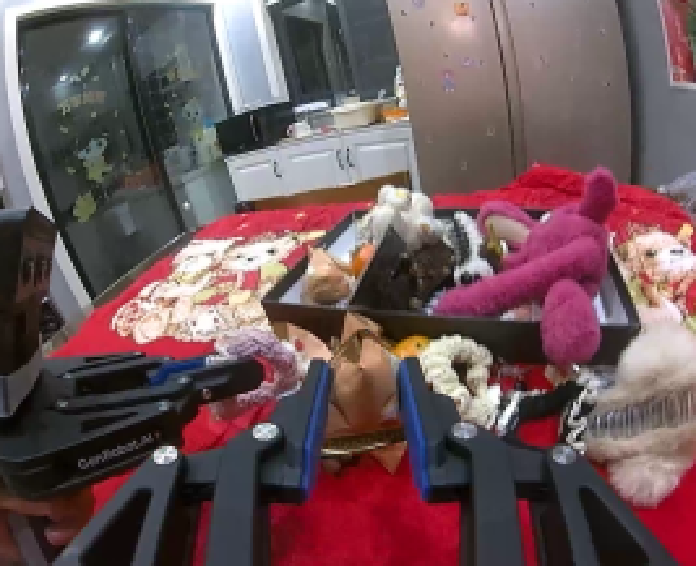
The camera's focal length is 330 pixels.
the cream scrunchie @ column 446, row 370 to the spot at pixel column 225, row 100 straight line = 2.64 m
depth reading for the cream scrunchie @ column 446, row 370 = 0.18 m
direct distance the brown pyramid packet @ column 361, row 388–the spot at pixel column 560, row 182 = 0.52 m
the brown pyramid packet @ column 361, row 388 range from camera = 0.11 m
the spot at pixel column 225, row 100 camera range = 2.15 m
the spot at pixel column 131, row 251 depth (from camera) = 1.64 m
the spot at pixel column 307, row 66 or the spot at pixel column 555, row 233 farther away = the spot at pixel column 307, row 66
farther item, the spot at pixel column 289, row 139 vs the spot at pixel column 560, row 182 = the spot at pixel column 289, row 139
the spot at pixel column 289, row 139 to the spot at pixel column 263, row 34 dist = 0.93 m
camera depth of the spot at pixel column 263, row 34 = 1.83 m
